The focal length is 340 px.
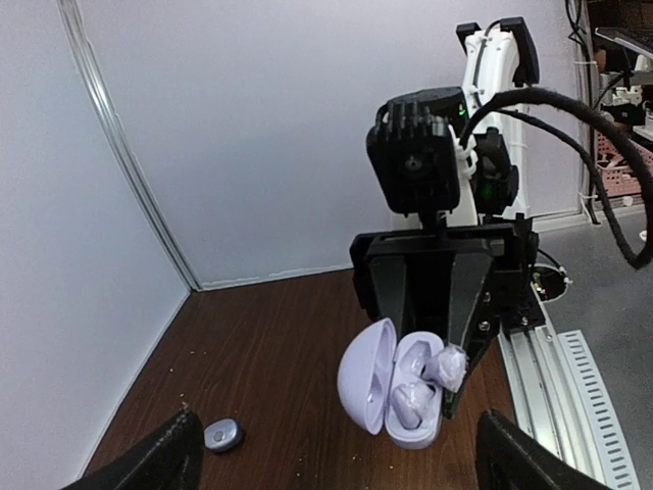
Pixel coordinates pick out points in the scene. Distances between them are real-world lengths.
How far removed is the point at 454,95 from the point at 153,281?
2.642ft

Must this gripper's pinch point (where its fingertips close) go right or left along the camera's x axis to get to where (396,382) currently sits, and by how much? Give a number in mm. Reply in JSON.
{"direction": "right", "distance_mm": 22}

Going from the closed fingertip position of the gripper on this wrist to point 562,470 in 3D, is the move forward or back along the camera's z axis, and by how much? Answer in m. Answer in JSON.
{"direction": "back", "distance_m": 0.038}

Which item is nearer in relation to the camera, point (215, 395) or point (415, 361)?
point (415, 361)

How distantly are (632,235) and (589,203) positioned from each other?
4.88 inches

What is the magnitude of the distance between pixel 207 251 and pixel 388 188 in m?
0.795

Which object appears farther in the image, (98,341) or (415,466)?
(98,341)

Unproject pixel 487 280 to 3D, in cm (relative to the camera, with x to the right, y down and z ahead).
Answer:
(7.3, 1.2, 15.5)

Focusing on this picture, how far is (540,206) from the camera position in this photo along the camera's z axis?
0.656 m

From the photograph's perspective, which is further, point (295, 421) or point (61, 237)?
point (61, 237)

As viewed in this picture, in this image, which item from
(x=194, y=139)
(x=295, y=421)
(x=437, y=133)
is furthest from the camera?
(x=194, y=139)

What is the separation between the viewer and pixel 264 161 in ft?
2.309

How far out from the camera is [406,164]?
13.6 cm

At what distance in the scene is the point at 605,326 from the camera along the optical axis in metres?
0.397

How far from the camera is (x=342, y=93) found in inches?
23.79

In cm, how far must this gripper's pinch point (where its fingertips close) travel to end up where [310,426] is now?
39.2

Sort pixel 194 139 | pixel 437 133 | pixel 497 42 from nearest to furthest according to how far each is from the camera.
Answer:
pixel 437 133 → pixel 497 42 → pixel 194 139

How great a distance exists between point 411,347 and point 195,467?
9.4cm

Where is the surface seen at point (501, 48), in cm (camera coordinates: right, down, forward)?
(19.6, -24.4, 32.3)

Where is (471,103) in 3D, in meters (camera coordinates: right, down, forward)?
(0.150, -0.167, 0.334)

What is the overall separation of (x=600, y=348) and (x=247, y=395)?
54.5 cm

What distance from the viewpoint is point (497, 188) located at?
0.264 m

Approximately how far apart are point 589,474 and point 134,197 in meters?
1.010

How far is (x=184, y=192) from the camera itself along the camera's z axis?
77.3 cm

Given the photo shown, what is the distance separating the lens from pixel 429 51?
536 mm

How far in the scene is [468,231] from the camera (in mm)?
180

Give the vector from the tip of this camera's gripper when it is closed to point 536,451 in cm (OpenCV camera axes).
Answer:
(4.7, -0.6, -2.9)
